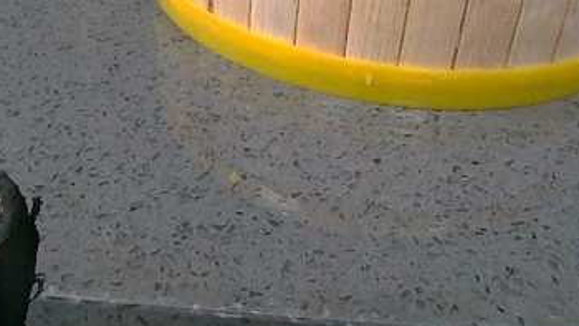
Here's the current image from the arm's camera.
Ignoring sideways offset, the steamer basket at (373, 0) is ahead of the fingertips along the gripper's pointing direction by 11.7 centimeters.
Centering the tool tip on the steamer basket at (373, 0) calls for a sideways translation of 3.2 centimeters right.
